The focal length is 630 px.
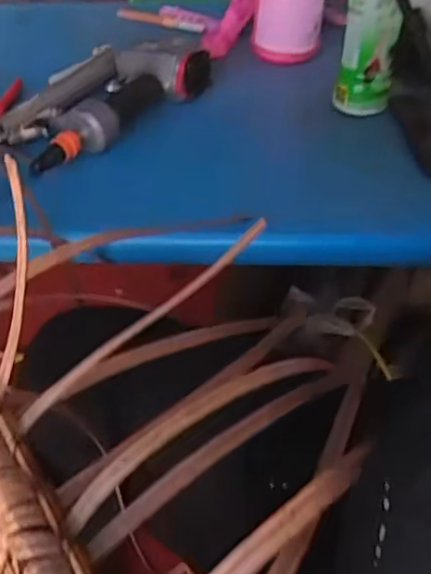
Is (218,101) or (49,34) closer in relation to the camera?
(218,101)

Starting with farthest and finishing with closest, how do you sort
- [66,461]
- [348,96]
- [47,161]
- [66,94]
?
1. [66,94]
2. [348,96]
3. [47,161]
4. [66,461]

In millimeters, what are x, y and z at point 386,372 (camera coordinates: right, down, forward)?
(271, 138, 1007)

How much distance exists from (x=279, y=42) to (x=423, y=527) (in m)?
0.757

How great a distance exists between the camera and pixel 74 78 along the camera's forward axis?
2.721ft

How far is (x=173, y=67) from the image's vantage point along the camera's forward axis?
78.0 cm

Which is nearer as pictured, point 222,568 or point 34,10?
point 222,568

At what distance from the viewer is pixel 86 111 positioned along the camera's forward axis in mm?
684

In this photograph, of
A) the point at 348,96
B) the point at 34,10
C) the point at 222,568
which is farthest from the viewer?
the point at 34,10

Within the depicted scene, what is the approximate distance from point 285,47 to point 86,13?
33.0 centimetres

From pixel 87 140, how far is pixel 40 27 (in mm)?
375

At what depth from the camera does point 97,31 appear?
97.7 centimetres

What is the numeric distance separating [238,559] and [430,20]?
81.8 cm

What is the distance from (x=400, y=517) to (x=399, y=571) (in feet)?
0.060

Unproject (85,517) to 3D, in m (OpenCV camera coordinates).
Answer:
(-0.069, 0.123, 0.325)

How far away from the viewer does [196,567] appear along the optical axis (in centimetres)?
49.8

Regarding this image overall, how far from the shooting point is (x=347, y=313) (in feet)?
3.030

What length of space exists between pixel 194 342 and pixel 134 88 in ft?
1.266

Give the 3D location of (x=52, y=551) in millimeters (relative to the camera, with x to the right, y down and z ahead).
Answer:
(-82, 133, 303)

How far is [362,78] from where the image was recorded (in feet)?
2.439

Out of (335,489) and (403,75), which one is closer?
(335,489)

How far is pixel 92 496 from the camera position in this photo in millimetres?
327

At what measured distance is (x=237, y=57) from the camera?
0.874m
